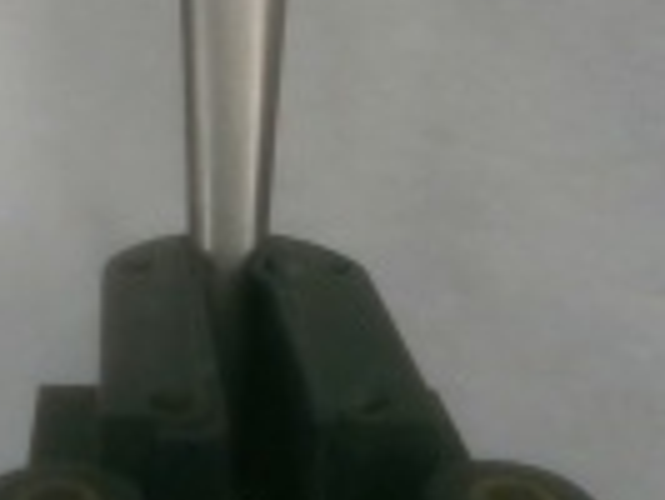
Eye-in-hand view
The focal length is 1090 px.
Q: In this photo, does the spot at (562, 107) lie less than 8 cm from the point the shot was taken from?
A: No
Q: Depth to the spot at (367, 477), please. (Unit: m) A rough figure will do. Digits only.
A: 0.08
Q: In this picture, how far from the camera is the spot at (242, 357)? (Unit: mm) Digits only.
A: 94
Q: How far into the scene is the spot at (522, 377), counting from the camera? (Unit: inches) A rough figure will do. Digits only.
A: 6
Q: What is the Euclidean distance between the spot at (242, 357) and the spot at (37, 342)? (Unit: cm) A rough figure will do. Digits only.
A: 5
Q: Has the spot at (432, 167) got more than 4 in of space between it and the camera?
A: Yes
